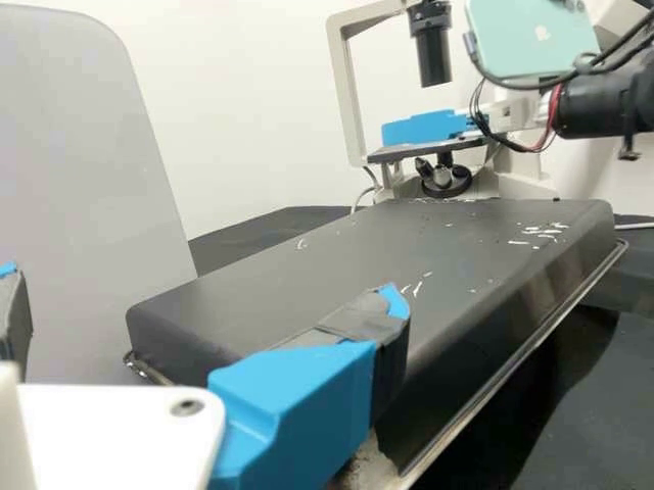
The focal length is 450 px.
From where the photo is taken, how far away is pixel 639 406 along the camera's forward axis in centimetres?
29.9

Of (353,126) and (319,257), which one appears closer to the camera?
(319,257)

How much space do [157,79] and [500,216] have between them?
3.127 ft

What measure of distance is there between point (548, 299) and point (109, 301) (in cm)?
33.6

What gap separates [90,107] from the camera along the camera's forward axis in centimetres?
37.2

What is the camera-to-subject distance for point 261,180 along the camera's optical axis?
1311mm

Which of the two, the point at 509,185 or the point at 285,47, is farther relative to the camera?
the point at 285,47

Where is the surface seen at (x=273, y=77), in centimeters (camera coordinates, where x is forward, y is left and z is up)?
(122.0, 13.6, 45.1)

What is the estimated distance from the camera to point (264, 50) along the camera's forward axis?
3.969 ft

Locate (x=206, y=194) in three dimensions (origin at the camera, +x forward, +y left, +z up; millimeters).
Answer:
(1199, 309, 137)

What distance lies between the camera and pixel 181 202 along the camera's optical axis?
1.152m

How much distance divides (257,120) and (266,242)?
474 millimetres

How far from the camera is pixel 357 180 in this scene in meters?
1.156

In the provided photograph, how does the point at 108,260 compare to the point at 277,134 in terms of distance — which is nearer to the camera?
the point at 108,260

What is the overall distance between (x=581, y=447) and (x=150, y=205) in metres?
0.372

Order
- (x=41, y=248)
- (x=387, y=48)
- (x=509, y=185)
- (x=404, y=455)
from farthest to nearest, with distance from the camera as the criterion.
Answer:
(x=387, y=48) → (x=509, y=185) → (x=41, y=248) → (x=404, y=455)

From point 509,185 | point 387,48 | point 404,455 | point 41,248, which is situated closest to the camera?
point 404,455

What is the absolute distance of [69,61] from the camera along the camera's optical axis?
1.184 feet

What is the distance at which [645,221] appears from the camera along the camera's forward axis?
26.21 inches

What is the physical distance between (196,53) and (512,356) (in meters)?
1.125

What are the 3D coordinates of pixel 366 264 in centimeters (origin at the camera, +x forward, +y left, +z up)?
(36.4, -3.3, -1.5)

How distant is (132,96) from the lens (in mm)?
400

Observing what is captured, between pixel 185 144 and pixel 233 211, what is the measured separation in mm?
216
